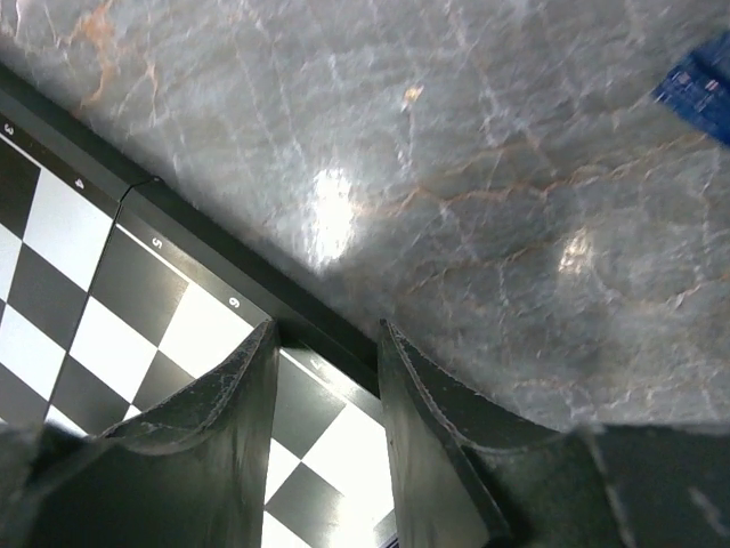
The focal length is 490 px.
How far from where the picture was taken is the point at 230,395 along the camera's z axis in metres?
0.09

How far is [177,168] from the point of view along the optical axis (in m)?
0.16

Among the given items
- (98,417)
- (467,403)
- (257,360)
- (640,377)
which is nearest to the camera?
(467,403)

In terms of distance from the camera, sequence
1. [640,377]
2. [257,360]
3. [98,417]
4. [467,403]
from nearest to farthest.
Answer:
[467,403] < [257,360] < [640,377] < [98,417]

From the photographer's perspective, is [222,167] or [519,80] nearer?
[519,80]

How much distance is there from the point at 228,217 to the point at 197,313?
33 millimetres

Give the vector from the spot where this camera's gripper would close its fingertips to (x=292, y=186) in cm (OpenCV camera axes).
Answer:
(-1.0, -4.5, 0.0)

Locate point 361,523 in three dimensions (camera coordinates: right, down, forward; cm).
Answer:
(-0.2, 8.6, 16.8)

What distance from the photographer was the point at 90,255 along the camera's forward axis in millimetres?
165

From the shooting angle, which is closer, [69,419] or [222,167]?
[222,167]

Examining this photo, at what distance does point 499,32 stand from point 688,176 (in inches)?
2.21

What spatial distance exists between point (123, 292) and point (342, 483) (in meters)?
0.10

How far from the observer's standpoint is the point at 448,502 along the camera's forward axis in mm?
58

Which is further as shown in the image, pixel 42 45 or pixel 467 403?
pixel 42 45

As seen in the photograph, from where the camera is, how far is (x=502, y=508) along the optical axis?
49 mm

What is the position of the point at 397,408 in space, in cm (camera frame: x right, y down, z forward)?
(0.6, 2.7, 10.0)

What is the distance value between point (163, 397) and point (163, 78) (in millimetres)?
111

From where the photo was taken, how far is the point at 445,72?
0.416ft

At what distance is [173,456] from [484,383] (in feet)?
0.39

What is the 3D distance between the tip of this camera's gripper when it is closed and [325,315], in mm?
8

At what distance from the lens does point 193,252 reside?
0.15 m

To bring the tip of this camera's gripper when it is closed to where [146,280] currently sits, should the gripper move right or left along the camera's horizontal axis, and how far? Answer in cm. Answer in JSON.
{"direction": "left", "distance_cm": 6.2}

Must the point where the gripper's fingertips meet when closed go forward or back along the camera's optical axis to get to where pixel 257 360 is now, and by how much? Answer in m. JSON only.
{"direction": "back", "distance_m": 0.039}

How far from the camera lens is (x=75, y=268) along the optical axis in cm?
16.9

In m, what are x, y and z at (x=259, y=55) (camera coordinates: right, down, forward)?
(-0.030, -0.063, 0.139)

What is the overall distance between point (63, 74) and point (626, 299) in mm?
188

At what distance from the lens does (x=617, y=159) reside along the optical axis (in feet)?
0.40
